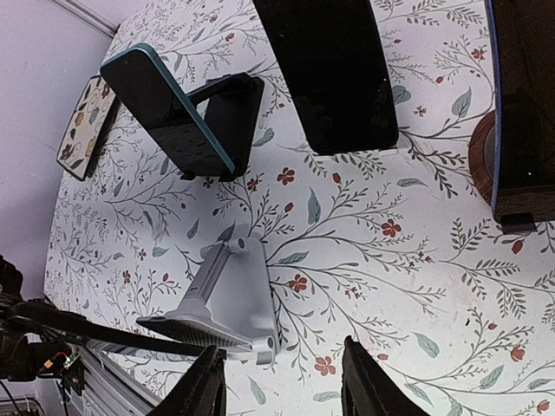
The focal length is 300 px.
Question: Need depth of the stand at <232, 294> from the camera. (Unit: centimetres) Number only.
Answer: 26.1

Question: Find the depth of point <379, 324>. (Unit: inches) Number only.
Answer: 8.0

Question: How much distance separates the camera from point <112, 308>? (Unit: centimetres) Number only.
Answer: 35.7

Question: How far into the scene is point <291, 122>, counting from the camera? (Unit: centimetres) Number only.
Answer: 27.8

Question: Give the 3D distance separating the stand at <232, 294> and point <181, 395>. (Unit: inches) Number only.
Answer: 8.0

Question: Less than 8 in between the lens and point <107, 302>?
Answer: No

